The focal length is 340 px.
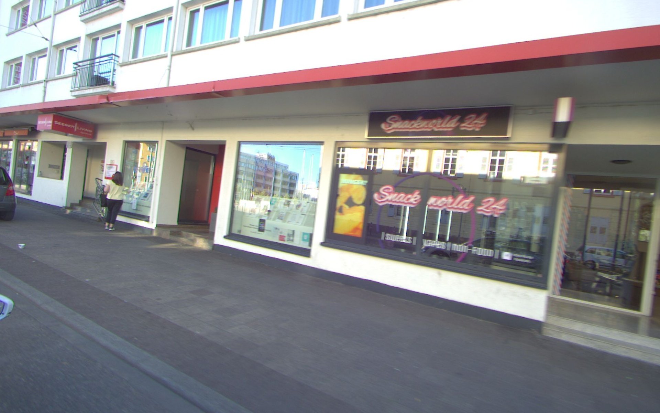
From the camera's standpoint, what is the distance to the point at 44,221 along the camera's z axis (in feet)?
34.4

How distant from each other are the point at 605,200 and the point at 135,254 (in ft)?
44.5

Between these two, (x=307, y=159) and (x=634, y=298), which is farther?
(x=307, y=159)

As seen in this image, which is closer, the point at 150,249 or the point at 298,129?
the point at 298,129

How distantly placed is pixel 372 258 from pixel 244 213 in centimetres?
412

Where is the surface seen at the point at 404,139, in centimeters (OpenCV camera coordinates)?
(136, -136, 633)

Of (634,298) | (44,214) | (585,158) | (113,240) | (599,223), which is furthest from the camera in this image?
(44,214)

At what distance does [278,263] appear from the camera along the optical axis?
7687mm

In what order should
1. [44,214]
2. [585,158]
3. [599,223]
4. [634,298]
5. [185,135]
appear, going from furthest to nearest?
[44,214] → [599,223] → [185,135] → [634,298] → [585,158]

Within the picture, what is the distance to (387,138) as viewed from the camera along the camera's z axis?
639 centimetres

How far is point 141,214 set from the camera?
1086 centimetres

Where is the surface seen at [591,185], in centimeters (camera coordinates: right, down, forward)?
(850, -94, 1110)

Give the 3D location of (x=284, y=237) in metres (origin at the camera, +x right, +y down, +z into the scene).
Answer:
(-1.14, 0.50, 8.19)

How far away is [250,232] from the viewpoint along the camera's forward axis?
8.83 metres

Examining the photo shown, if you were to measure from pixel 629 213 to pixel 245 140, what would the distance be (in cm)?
1177

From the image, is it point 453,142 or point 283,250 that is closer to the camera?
point 453,142

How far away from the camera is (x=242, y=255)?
27.0 feet

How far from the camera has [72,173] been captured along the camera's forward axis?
13293mm

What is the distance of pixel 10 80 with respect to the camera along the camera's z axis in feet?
57.7

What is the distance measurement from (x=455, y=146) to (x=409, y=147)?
789 millimetres

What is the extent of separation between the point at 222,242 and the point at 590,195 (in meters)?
11.6

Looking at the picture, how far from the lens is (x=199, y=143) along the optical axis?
9885 mm

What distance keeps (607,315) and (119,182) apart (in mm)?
12283
